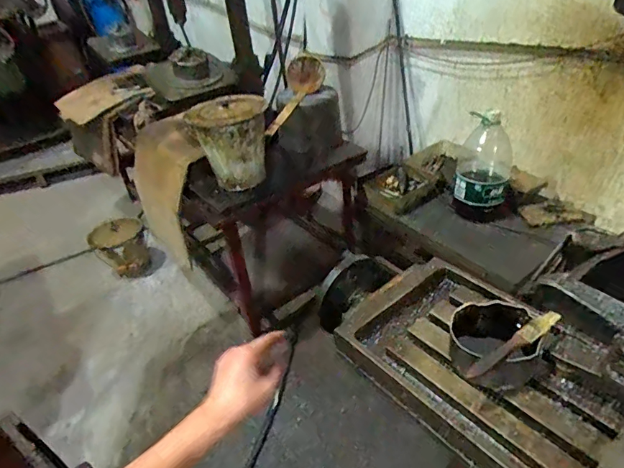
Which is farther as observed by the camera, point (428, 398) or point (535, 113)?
point (535, 113)

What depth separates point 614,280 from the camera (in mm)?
752

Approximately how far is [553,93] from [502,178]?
0.39 metres

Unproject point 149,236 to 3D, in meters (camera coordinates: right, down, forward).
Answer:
(-0.818, 0.015, 2.216)

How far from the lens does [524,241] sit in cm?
153.2

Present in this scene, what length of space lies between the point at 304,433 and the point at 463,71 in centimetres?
157.8

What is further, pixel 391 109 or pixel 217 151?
pixel 391 109

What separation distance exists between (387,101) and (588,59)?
901 mm

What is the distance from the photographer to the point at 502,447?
1.662 feet

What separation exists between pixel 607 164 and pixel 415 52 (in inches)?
36.66

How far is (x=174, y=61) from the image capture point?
140.3 cm

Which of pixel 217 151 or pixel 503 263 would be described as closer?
pixel 217 151

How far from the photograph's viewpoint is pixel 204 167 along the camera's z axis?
159.7cm

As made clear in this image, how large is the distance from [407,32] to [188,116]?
1.11 metres

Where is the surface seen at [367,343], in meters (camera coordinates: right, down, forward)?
(0.084, 0.165, 0.662)

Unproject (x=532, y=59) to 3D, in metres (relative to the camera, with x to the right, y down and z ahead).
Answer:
(0.789, -0.625, 1.584)

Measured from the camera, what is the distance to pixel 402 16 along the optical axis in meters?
2.01

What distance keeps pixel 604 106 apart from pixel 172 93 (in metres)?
1.44

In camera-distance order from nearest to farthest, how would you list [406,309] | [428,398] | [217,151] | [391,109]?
[428,398], [406,309], [217,151], [391,109]

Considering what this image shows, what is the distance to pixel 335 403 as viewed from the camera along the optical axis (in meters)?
1.53

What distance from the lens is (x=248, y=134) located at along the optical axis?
1360mm

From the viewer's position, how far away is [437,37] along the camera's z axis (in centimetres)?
191.3

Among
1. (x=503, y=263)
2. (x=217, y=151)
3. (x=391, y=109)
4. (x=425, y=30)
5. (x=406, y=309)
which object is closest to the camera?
(x=406, y=309)
